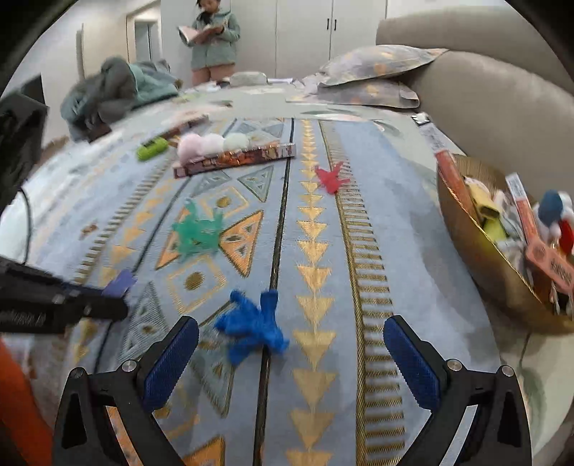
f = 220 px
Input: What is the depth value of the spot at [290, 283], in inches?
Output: 6.4
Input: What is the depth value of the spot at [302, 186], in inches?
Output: 9.8
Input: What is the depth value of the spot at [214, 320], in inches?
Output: 5.6
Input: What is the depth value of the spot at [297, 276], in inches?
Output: 6.6
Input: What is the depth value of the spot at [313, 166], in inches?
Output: 11.2
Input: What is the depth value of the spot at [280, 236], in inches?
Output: 7.7
